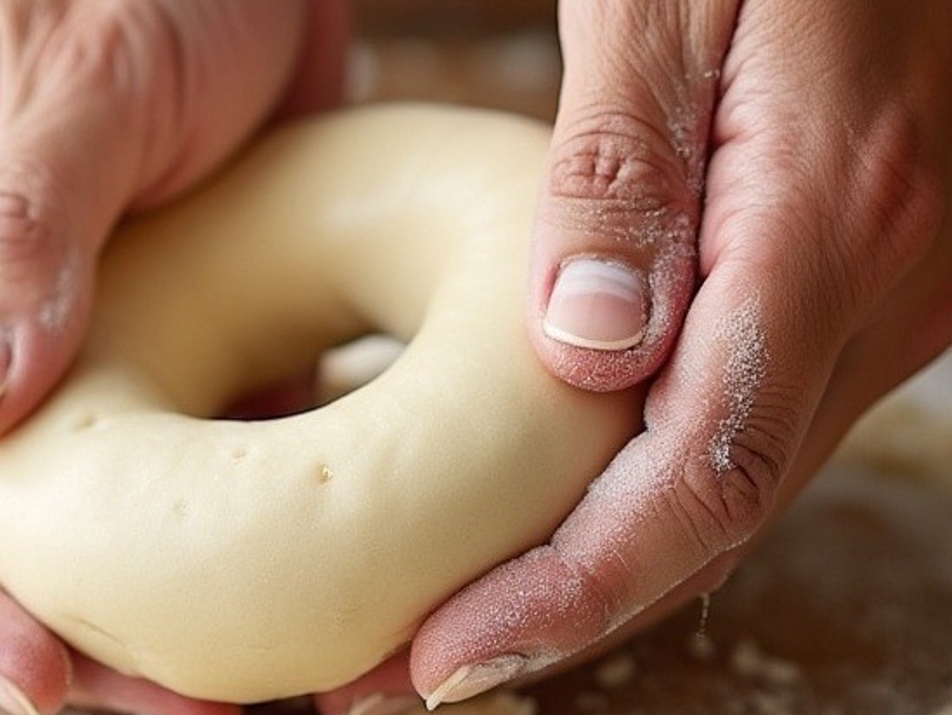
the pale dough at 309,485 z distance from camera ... 41 cm
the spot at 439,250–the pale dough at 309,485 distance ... 6 cm
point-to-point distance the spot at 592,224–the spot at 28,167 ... 9 cm
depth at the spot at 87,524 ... 42 cm
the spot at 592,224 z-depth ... 41 cm
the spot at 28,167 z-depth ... 44 cm
